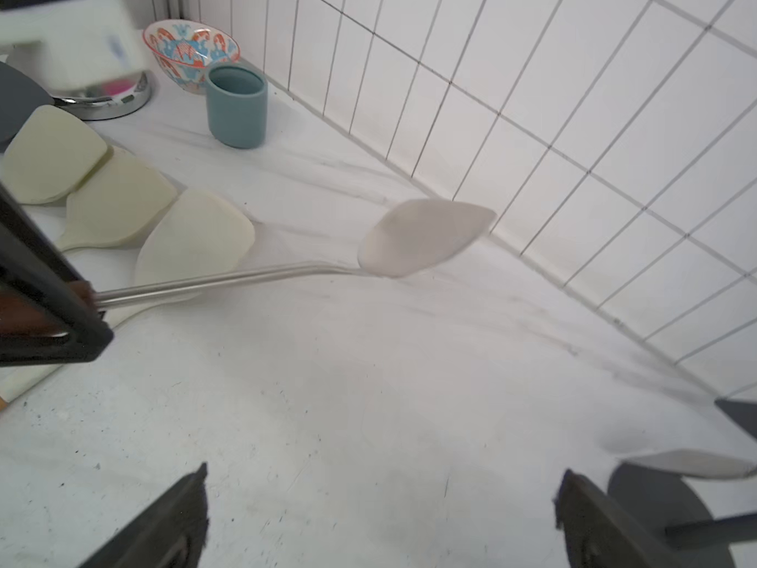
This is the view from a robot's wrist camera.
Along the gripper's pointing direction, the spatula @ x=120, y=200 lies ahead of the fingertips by 30 cm.
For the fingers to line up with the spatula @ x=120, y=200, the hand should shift 27 cm to the left.
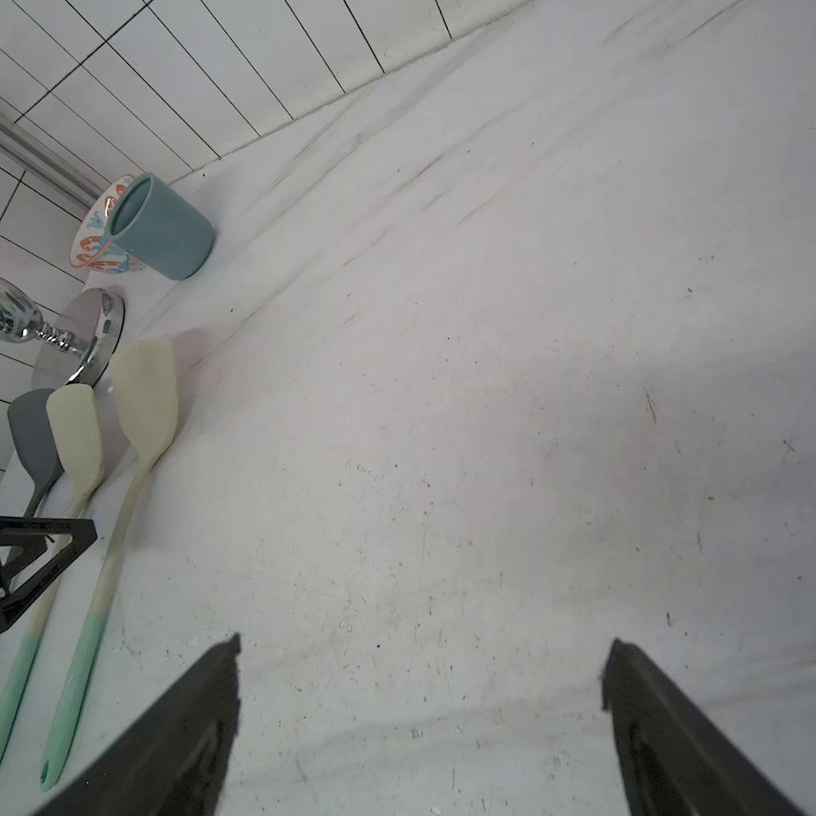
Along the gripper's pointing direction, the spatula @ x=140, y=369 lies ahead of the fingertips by 30 cm.
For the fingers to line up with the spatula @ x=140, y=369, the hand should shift 24 cm to the left.
